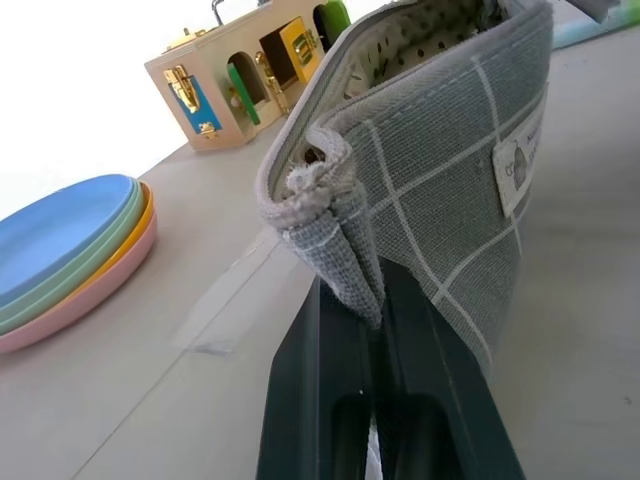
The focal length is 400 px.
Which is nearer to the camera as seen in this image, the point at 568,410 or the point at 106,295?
the point at 568,410

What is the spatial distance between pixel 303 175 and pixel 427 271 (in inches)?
2.20

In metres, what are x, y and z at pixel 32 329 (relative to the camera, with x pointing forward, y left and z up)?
(0.270, 0.200, -0.059)

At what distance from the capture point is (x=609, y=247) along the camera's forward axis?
6.46 inches

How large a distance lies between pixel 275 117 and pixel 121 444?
42.9 centimetres

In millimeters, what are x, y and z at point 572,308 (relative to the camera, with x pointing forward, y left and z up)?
(149, -95, -24)

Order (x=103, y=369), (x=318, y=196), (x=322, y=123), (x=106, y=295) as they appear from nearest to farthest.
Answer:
(x=318, y=196) < (x=322, y=123) < (x=103, y=369) < (x=106, y=295)

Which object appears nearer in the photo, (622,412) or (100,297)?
(622,412)

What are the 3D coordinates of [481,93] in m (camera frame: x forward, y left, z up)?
(0.104, -0.042, 0.040)

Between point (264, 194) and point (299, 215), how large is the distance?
15 millimetres

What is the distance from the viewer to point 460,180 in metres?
0.11

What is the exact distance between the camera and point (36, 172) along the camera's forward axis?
61.1cm

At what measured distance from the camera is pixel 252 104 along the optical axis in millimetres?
478

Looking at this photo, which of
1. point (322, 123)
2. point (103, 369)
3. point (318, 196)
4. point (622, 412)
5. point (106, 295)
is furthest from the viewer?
point (106, 295)

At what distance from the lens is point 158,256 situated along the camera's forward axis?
333mm

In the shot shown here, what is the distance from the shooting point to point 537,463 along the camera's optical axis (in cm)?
11.4

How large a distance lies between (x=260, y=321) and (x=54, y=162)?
59.6cm

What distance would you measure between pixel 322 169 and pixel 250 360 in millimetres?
152

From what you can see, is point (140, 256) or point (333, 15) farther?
point (333, 15)

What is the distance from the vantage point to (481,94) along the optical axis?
104 mm

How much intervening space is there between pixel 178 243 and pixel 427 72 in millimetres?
288

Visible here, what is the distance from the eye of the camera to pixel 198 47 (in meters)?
0.43

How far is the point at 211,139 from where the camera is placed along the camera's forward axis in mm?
528
